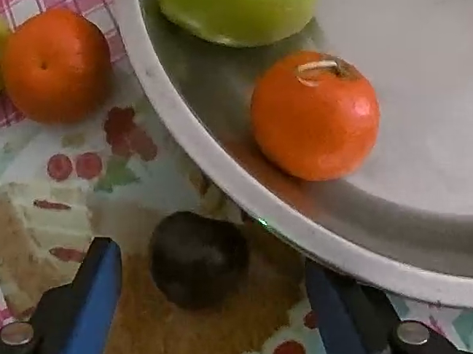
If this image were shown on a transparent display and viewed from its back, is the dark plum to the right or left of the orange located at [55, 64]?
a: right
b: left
b
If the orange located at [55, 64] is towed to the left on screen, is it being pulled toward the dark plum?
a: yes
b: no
b
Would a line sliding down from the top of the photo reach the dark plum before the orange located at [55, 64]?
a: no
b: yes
a
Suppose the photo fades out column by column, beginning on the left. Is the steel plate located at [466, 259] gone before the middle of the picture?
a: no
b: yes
a
